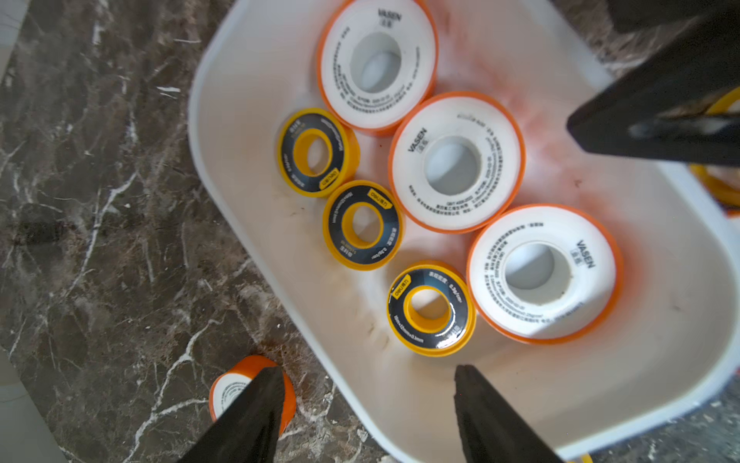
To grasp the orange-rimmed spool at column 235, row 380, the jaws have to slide left.
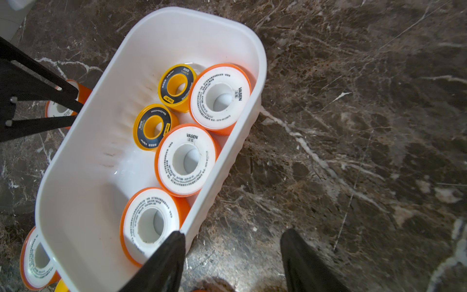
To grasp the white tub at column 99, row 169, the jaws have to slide left.
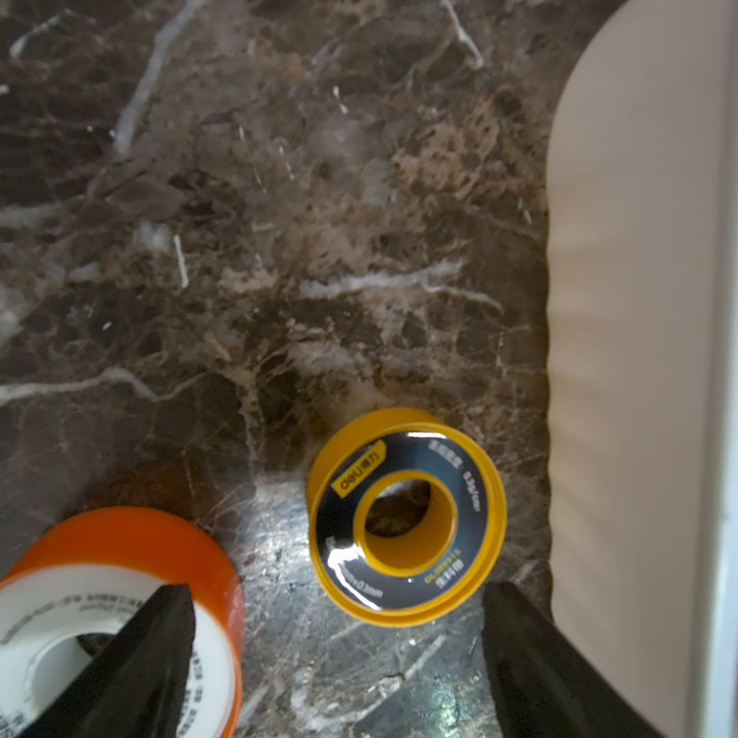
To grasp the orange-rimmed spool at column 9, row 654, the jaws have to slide left.
